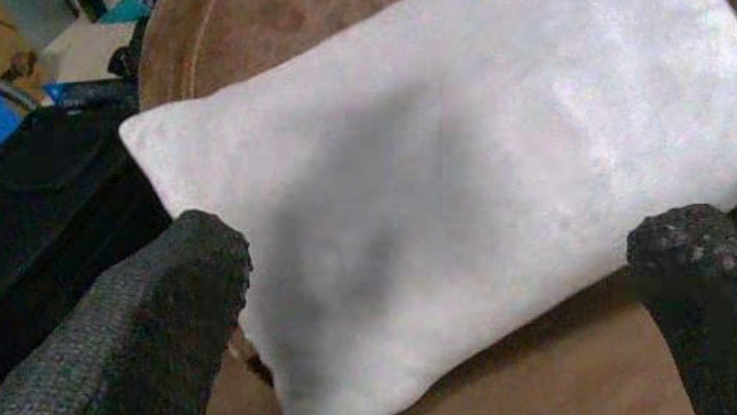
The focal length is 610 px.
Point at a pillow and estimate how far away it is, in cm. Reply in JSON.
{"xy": [445, 169], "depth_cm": 35.2}
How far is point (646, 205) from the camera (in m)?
0.351
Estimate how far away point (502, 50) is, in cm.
36.6
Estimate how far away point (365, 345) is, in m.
0.363
